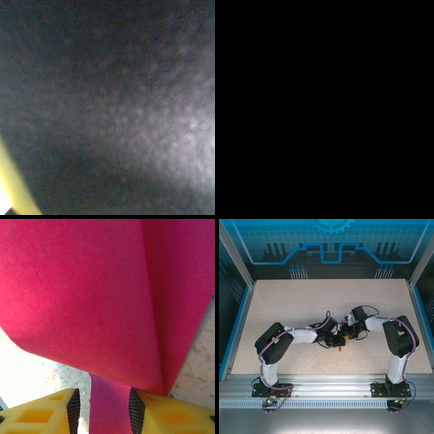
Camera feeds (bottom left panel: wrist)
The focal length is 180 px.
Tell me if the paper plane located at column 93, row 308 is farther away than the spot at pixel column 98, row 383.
no
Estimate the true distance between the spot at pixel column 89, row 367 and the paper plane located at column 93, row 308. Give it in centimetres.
approx. 3.6 centimetres
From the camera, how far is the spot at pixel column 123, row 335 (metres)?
approx. 0.081 metres
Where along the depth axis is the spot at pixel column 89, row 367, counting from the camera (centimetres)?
approx. 10.2 centimetres
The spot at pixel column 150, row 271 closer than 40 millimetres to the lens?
no
